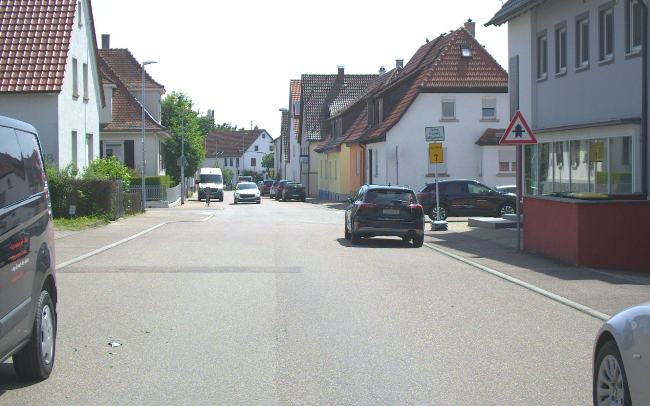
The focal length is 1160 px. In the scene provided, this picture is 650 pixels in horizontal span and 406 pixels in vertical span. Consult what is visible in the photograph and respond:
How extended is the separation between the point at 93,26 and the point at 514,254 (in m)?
25.4

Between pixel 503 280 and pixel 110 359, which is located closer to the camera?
pixel 110 359

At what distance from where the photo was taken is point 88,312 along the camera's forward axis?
13610 millimetres

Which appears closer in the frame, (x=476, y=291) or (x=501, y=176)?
(x=476, y=291)

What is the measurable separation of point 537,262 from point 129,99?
49.0 metres

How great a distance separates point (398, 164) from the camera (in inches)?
2342

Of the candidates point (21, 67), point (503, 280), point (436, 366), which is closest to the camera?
point (436, 366)

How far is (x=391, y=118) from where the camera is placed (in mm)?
64309

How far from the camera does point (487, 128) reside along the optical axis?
59849 millimetres

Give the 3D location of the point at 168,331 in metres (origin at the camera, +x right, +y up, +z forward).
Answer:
(-1.59, -1.35, 11.95)

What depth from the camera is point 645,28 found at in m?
26.6

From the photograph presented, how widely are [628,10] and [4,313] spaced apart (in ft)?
74.3

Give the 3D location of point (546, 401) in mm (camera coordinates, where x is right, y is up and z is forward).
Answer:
(1606, -1442, 8328)

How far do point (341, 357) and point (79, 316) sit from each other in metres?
4.11

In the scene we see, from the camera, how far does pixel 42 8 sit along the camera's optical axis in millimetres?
42002

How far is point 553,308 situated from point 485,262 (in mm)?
8081

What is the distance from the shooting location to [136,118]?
67.5 m

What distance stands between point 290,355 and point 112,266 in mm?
10906

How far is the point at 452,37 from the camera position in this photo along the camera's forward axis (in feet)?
219

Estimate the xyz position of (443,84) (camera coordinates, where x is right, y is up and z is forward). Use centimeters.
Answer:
(615, 581, 5926)

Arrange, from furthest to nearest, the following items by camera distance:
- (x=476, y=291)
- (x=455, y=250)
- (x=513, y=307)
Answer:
(x=455, y=250), (x=476, y=291), (x=513, y=307)

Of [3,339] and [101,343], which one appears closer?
[3,339]

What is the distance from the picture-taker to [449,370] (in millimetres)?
9583
